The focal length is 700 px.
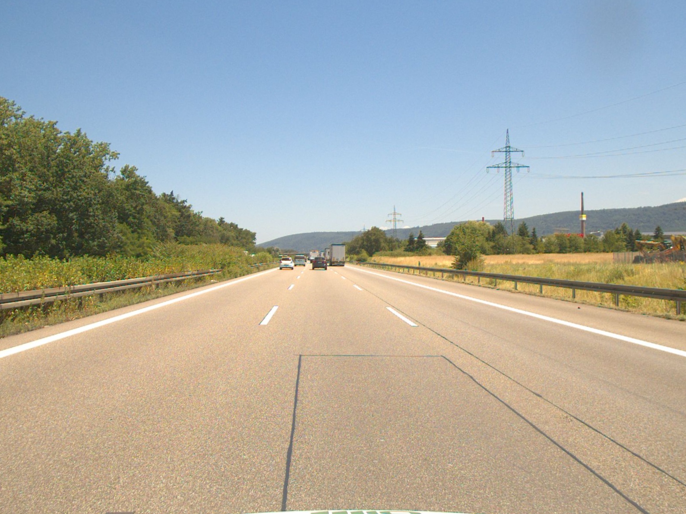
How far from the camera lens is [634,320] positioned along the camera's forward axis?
1768 centimetres

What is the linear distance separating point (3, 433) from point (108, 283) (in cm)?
1558

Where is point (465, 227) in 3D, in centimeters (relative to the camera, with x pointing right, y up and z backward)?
(1090, 251, -6233)

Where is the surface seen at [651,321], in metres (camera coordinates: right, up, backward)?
(7.69, -1.53, -17.55)

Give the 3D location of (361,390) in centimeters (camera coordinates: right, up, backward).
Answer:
(22, -147, -806)

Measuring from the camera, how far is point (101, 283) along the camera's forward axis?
23466 mm

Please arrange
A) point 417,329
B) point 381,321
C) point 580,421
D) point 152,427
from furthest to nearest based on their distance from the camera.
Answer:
point 381,321, point 417,329, point 580,421, point 152,427

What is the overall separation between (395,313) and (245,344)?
7.98 m

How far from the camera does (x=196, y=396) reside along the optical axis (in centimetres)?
761

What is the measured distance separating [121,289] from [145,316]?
505 cm

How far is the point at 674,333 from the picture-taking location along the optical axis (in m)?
14.8

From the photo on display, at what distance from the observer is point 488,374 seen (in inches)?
368

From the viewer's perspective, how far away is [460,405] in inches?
290

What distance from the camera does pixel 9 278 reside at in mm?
13881

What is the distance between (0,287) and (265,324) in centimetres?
556

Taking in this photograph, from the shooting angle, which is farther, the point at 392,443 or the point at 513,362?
the point at 513,362

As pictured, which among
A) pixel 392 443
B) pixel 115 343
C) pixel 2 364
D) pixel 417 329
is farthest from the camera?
pixel 417 329

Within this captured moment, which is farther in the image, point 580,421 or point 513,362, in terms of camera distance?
point 513,362

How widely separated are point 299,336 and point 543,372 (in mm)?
5518

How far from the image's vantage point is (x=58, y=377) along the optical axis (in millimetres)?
8711

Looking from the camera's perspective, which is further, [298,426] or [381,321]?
[381,321]

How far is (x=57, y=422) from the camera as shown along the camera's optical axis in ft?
20.9

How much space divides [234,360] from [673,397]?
5.82 metres
